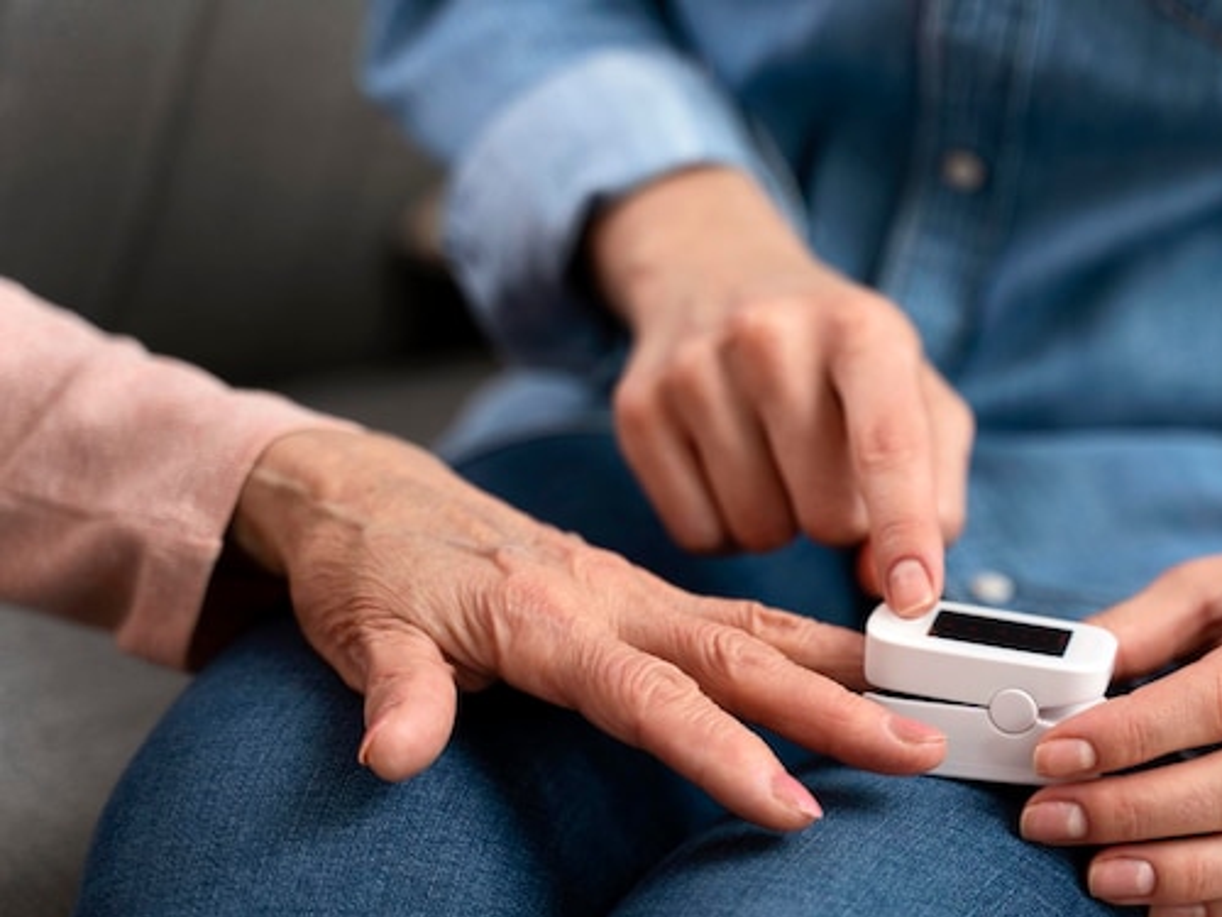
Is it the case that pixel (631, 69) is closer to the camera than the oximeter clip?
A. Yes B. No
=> B. No
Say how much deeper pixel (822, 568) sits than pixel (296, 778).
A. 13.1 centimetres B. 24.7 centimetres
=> A. 13.1 centimetres
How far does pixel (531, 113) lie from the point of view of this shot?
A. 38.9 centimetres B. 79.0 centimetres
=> B. 79.0 centimetres
